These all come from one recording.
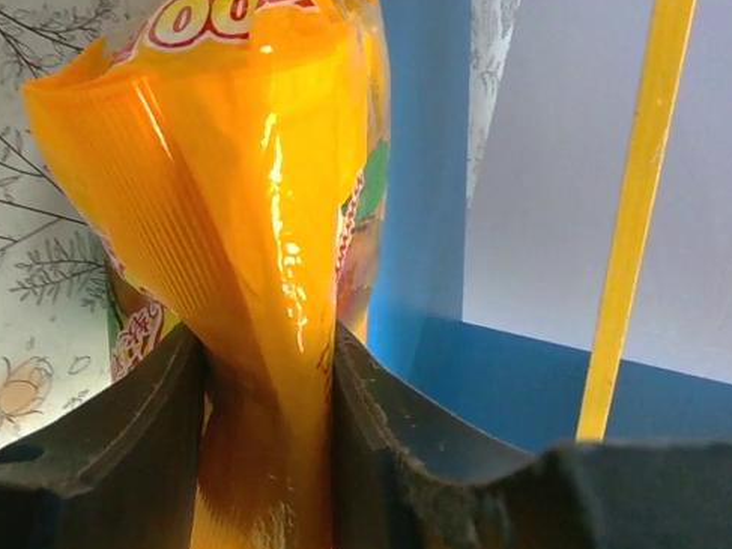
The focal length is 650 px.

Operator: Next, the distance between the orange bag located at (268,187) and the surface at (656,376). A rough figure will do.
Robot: 0.53m
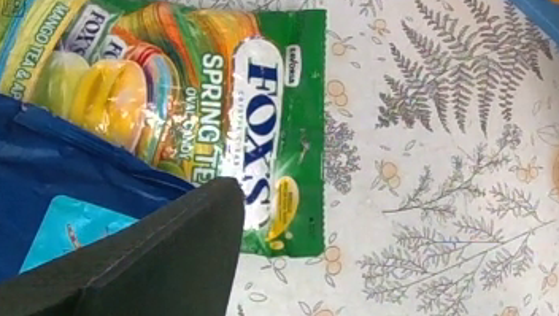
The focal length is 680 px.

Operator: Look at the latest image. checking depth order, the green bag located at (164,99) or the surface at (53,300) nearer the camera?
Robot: the surface at (53,300)
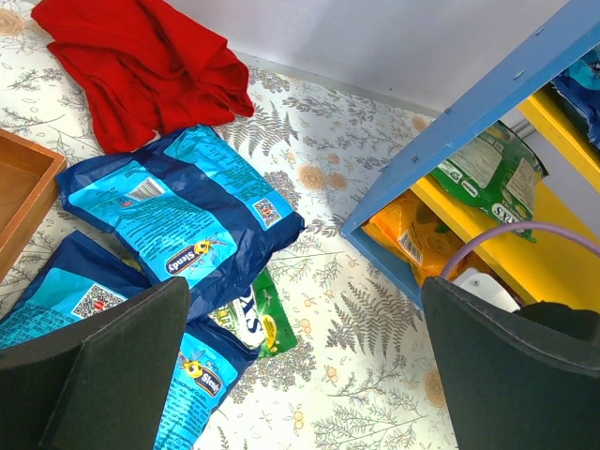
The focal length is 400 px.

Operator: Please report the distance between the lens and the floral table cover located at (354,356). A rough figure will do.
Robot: 0.46m
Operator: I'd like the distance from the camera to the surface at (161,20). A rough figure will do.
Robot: 0.45m
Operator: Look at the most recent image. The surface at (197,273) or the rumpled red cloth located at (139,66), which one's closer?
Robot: the surface at (197,273)
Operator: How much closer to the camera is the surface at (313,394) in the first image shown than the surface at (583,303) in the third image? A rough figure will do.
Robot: 0.35m
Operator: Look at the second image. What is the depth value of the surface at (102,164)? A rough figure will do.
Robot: 0.32m
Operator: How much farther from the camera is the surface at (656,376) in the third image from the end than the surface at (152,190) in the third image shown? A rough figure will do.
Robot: 0.16m
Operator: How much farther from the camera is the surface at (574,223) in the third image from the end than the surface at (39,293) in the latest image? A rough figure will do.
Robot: 0.33m
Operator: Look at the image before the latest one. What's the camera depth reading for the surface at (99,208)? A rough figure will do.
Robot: 0.31m
